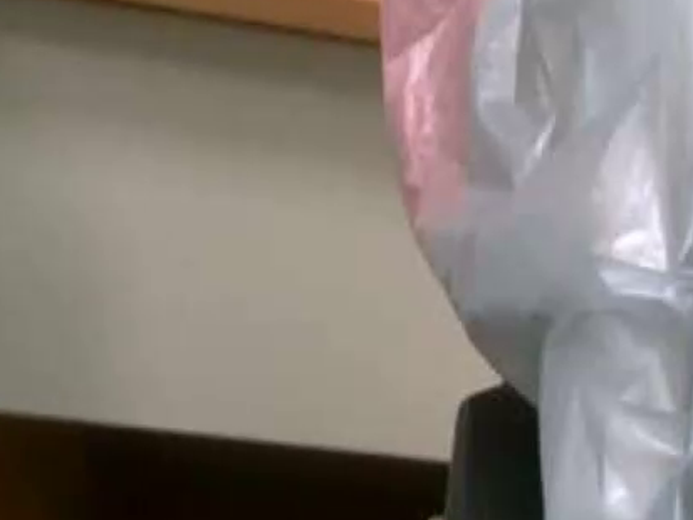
What's the distance to the spot at pixel (213, 311) from the camera position? No need to be exact. Reply in plain English.
=> The camera is 15 inches from the spot at pixel (213, 311).
How far is it from the spot at pixel (213, 311) over to the spot at pixel (83, 89)? No need to be exact. Reply in plain English.
=> About 3 inches, straight-line.
From where this photo was taken, how far away is the spot at pixel (116, 254)? No need to be exact. Reply in plain English.
=> About 14 inches.
